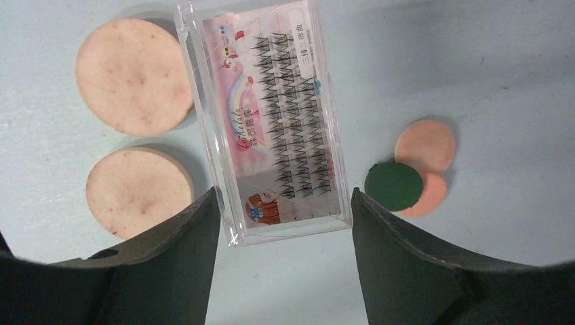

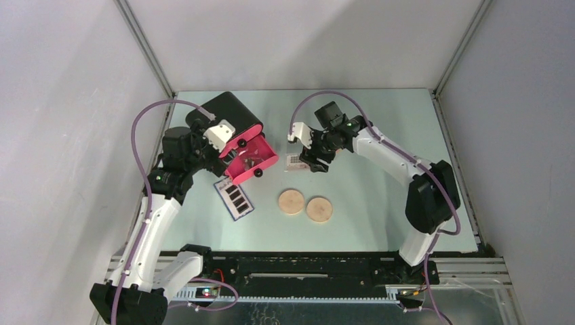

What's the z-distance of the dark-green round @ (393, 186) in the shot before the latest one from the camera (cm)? 27.0 centimeters.
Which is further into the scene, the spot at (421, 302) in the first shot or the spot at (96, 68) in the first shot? The spot at (96, 68) in the first shot.
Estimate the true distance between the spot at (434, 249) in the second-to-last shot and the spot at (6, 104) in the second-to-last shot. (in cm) 31.6 centimeters.
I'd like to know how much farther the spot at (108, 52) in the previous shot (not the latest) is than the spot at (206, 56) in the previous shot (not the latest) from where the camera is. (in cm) 8.3 centimeters.
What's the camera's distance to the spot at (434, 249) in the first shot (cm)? 7.6 centimeters.
